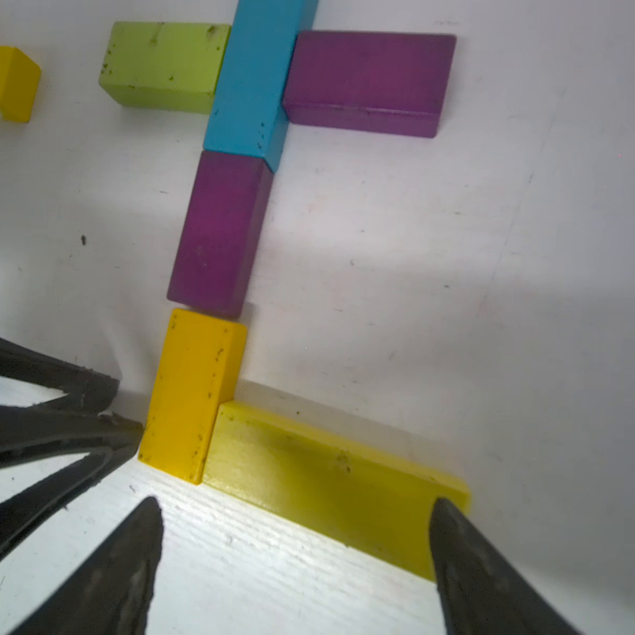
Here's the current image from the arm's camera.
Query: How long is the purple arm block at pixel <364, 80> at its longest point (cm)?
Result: The span of the purple arm block at pixel <364, 80> along its longest direction is 5.8 cm.
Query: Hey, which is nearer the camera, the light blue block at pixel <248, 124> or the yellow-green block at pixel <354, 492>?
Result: Weighing the light blue block at pixel <248, 124> against the yellow-green block at pixel <354, 492> for camera distance, the nearer is the yellow-green block.
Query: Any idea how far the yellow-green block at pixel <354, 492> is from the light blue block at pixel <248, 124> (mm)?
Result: Measured in 3D, the distance from the yellow-green block at pixel <354, 492> to the light blue block at pixel <248, 124> is 133 mm.
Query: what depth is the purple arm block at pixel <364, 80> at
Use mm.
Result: The estimated depth of the purple arm block at pixel <364, 80> from the camera is 130 mm.
